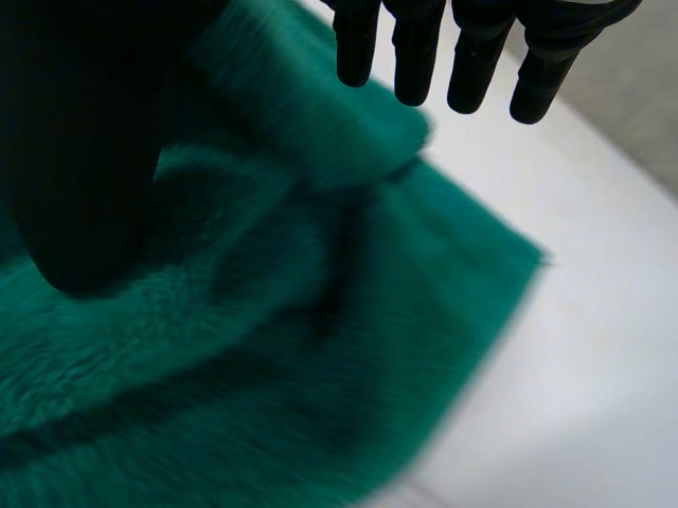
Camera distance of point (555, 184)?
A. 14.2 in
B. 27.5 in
A
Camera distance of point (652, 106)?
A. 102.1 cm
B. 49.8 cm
B
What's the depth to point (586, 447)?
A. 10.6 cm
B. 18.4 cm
B
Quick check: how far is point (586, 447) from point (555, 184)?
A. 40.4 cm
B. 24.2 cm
B
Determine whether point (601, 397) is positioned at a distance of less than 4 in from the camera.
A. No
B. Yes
A
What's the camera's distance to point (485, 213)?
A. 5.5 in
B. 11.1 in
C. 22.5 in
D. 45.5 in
B
